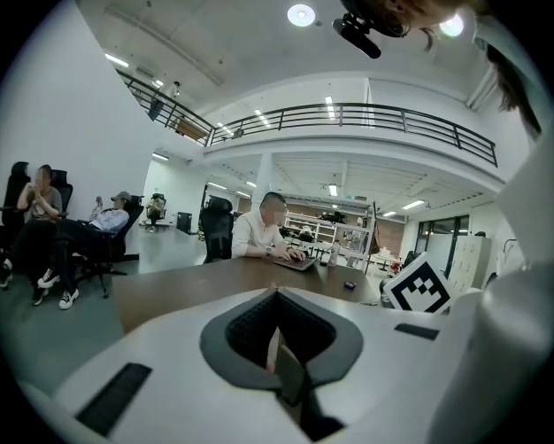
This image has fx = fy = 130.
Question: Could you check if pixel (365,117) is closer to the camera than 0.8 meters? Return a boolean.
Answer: false

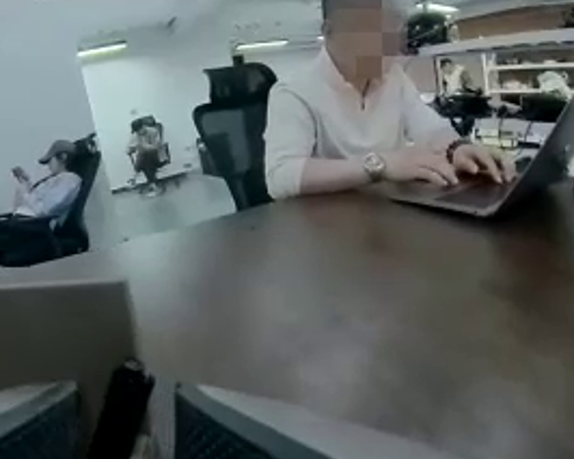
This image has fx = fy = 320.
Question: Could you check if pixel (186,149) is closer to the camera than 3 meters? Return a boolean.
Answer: false

